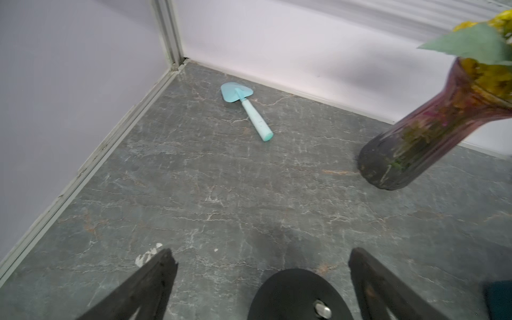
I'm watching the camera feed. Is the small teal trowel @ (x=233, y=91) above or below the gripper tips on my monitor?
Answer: above
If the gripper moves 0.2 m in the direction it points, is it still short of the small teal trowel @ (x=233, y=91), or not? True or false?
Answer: true
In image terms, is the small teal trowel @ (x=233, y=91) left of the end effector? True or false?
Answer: true
